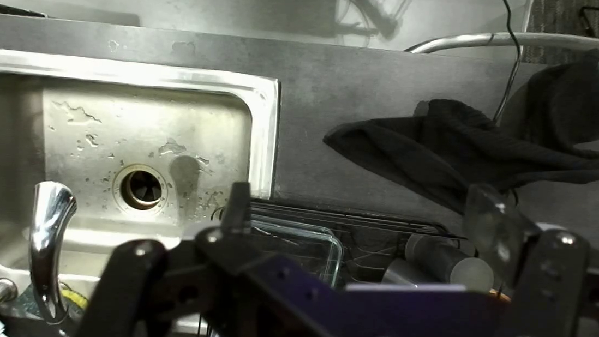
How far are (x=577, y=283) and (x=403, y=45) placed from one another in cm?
149.5

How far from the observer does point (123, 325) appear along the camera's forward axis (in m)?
0.080

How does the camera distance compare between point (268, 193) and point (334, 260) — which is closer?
point (334, 260)

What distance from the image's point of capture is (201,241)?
0.369 feet

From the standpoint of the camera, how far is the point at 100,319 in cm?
8.2

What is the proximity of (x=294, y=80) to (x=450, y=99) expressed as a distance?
24.7 cm

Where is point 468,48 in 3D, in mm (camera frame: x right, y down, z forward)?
(311, -222, 745)

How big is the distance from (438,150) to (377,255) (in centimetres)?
20.3

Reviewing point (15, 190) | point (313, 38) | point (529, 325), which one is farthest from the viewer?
point (313, 38)

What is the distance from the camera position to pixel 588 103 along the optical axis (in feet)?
1.978

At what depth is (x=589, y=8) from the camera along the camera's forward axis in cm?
147.4

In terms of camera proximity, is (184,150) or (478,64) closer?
(478,64)

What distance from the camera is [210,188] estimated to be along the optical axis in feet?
2.683

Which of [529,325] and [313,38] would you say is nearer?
[529,325]

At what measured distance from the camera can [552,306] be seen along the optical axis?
0.085 metres

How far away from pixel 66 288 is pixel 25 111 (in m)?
0.349

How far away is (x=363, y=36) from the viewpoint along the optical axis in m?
1.458

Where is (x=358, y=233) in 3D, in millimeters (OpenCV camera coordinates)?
(99, 109, 682)

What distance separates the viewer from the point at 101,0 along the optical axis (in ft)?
4.567

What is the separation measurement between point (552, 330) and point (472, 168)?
0.603 metres

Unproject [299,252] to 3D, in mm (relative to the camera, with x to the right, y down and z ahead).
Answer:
(0, 141, 676)

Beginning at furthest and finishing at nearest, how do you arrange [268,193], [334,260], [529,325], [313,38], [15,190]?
[313,38], [15,190], [268,193], [334,260], [529,325]

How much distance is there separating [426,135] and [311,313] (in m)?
0.604
